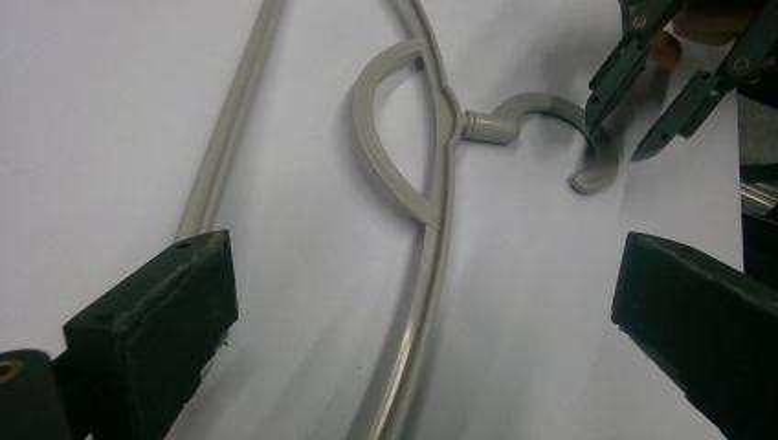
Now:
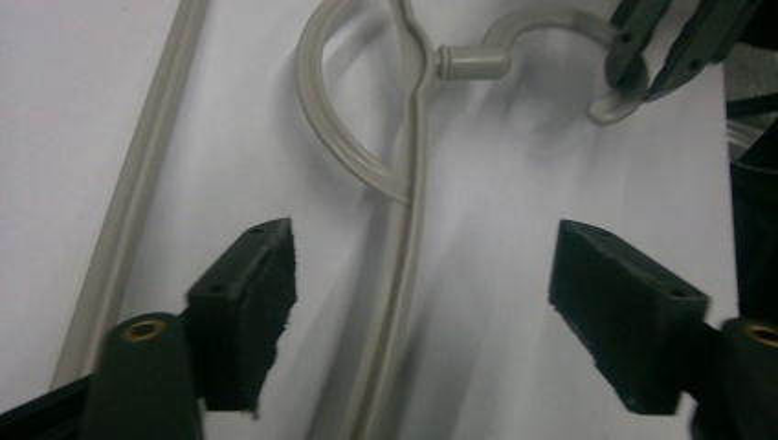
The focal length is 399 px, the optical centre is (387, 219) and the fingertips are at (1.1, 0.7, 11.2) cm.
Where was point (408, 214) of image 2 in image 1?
[440, 238]
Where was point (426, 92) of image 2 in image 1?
[455, 145]
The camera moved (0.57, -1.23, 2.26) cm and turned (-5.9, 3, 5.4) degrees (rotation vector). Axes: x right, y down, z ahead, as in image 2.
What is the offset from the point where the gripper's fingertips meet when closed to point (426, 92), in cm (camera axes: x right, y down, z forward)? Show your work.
Same point in image 1: (455, 145)
Lens distortion: small
Corrected for the turn = (455, 145) rotated by (5.9, -3, -5.4) degrees = (426, 97)
Parallax in y = 97 - 92 = 5 px, too small to triangulate
Depth ≈ 16.6 cm
Right of the camera = (x - centre x) * depth / focal length = (426 - 387) * 16.6 / 399 = 1.6 cm
Down from the camera = (y - centre y) * depth / focal length = (92 - 219) * 16.6 / 399 = -5.3 cm
From the fingertips = (right, down, depth) - fingertips = (1.6, -5.3, 16.6) - (1.1, 0.7, 11.2) = (0.5, -6.0, 5.4) cm
If I closed now, would that point be between the fingertips? no
